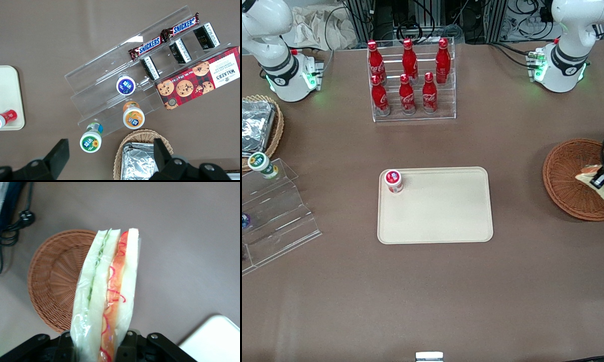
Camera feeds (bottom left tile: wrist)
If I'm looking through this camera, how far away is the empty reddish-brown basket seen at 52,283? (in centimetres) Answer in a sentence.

In camera coordinates, the empty reddish-brown basket seen at 52,283 has a depth of 43.8 centimetres.

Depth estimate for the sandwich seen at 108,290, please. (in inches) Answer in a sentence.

Measured from the camera, the sandwich seen at 108,290 is 4.7 inches away.

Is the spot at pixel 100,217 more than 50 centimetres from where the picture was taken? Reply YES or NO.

NO

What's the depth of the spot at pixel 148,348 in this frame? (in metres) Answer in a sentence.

The estimated depth of the spot at pixel 148,348 from the camera is 0.096 metres.

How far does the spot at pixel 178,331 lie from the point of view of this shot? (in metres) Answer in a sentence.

The distance between the lens and the spot at pixel 178,331 is 0.415 metres.

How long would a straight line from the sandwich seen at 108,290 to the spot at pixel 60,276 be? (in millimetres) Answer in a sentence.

The 3D distance between the sandwich seen at 108,290 and the spot at pixel 60,276 comes to 358 millimetres.

